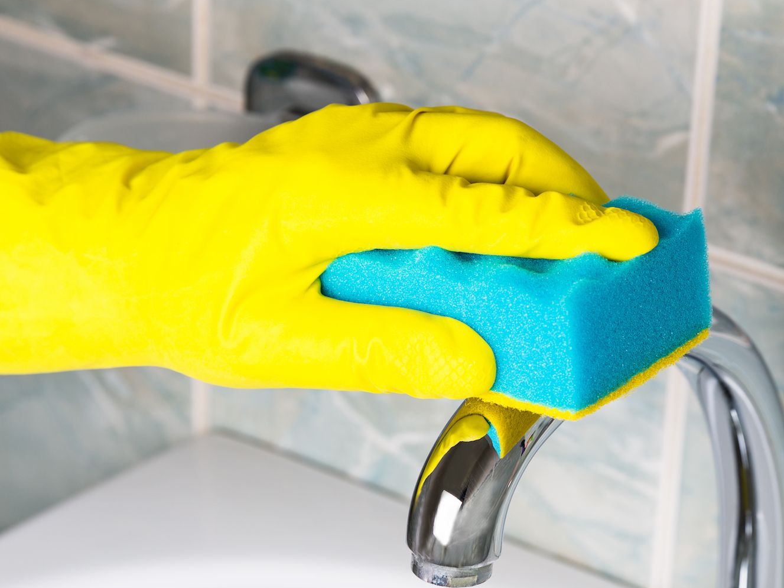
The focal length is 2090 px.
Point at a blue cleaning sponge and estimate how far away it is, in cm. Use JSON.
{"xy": [555, 309], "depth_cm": 47.5}
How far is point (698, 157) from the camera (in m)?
0.636
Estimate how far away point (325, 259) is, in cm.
51.1
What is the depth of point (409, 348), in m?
0.495
